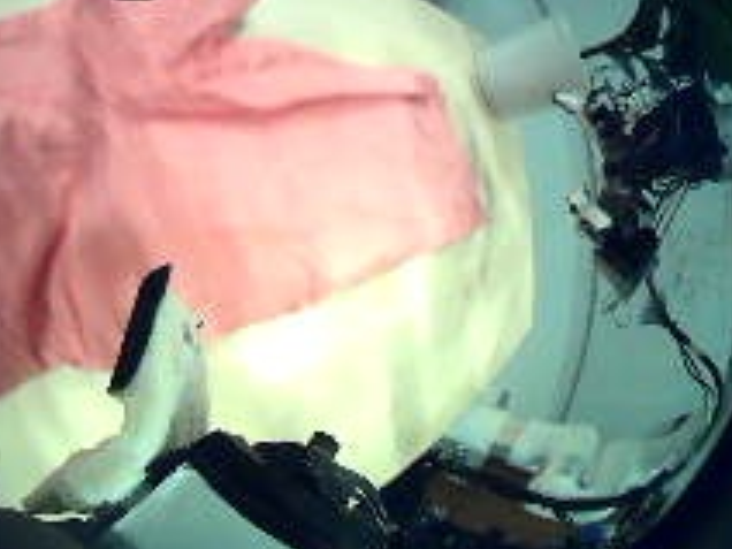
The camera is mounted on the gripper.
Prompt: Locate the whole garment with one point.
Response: column 132, row 157

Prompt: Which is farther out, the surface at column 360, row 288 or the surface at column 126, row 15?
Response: the surface at column 360, row 288

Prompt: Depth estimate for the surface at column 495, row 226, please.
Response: 18.6 inches

